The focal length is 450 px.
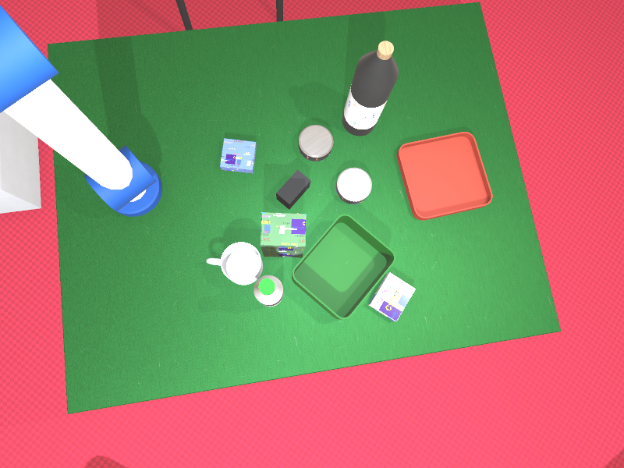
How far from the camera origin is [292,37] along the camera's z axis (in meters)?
1.189

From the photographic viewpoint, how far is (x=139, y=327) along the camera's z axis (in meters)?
1.028

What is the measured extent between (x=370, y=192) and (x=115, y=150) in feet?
1.851

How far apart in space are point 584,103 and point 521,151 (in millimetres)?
379

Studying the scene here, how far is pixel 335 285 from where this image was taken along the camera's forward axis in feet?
3.511

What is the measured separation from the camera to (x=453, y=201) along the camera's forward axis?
1.128 meters

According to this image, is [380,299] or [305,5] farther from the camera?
[305,5]

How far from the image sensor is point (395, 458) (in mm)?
1645

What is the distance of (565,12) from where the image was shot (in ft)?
6.711

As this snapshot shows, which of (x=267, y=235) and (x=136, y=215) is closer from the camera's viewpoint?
(x=267, y=235)

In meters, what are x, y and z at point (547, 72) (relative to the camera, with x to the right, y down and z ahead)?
(1.032, -0.708, 1.983)

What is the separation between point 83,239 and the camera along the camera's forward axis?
1.057 meters

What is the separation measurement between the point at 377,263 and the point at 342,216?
151 millimetres

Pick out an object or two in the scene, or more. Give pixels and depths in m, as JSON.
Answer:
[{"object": "can", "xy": [315, 143], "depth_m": 1.100}, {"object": "tray", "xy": [444, 175], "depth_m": 1.139}, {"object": "box", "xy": [238, 155], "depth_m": 1.091}, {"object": "bottle", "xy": [267, 290], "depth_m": 0.833}]

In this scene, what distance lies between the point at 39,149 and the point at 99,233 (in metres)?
0.974

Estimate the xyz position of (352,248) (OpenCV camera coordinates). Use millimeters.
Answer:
(97, 35, 1090)

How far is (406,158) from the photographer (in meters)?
1.142

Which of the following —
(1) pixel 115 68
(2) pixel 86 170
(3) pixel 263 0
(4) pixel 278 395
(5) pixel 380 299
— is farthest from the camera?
(3) pixel 263 0
